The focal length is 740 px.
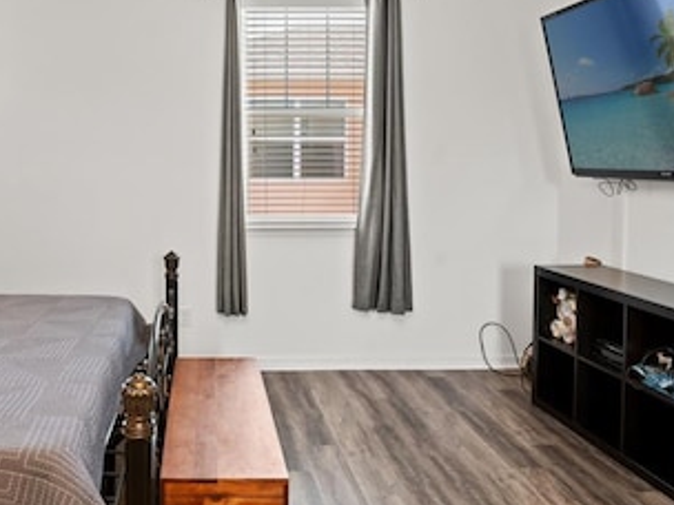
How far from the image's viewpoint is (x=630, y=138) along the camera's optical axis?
365cm

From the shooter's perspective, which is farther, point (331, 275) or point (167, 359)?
point (331, 275)

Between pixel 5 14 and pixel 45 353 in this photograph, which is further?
pixel 5 14

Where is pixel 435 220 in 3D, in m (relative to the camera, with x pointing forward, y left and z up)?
(4.70, -0.58, 0.21)

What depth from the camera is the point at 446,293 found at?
4.78m

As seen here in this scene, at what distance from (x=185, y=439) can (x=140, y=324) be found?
3.26ft

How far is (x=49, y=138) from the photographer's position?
416cm

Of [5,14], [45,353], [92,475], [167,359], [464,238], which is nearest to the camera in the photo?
[92,475]

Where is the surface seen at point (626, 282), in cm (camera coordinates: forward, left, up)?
(375, -130, -12)

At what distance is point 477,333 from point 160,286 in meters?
1.97

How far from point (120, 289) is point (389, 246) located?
1.63m

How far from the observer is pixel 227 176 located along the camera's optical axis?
169 inches

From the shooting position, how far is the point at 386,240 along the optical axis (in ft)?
14.8

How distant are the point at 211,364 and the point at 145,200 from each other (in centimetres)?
149

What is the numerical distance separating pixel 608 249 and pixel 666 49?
1.40 m

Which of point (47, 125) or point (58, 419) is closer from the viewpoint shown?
point (58, 419)

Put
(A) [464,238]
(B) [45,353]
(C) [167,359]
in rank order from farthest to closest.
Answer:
(A) [464,238]
(C) [167,359]
(B) [45,353]

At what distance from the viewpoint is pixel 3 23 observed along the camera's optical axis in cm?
402

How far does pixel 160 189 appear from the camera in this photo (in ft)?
14.2

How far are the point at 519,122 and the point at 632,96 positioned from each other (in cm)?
124

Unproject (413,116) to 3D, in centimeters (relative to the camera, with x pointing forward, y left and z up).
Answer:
(459, -45, 84)

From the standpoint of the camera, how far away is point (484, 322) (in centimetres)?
484

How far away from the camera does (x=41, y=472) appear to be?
157cm
